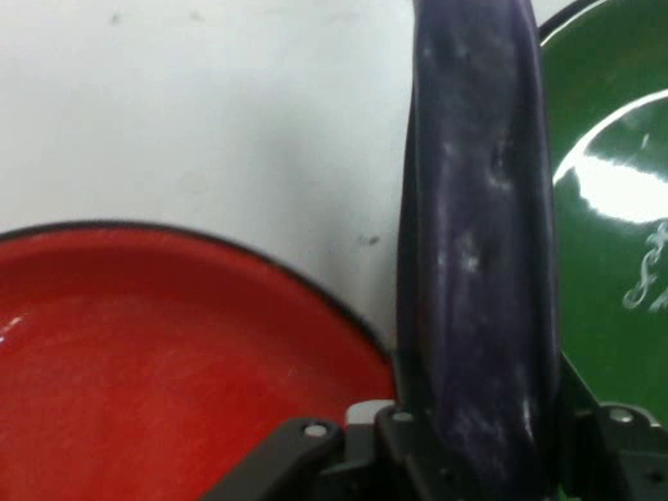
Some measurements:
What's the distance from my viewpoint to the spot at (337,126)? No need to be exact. The distance from the camera to the spot at (337,126) is 0.30 meters.
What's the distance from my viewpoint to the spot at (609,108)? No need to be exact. The distance from the camera to the spot at (609,108) is 0.29 meters.
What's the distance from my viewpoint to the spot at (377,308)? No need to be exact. The distance from the camera to the spot at (377,308) is 0.28 meters.
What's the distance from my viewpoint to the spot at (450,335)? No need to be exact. The distance from the camera to the spot at (450,335) is 0.16 meters.
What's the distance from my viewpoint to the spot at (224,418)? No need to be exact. The distance from the camera to the spot at (224,418) is 0.27 meters.
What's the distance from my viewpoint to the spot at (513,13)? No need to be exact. The distance from the camera to the spot at (513,13) is 0.16 meters.
